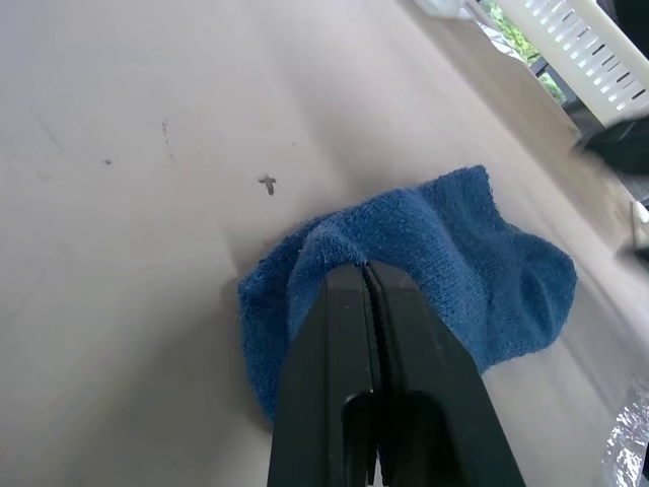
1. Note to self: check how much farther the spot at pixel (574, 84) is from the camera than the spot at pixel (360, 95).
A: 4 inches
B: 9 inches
A
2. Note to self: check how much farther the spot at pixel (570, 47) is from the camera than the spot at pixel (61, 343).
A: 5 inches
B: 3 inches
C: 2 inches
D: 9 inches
D
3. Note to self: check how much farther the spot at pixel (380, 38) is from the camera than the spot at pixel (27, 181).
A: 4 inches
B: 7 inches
B
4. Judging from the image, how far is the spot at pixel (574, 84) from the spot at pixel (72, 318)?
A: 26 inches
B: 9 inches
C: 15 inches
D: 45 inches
C
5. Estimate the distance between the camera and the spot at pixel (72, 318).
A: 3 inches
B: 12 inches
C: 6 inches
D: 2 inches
A
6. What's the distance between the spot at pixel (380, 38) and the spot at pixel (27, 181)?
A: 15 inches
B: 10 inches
B
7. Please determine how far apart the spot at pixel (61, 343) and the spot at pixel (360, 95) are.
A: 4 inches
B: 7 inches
B
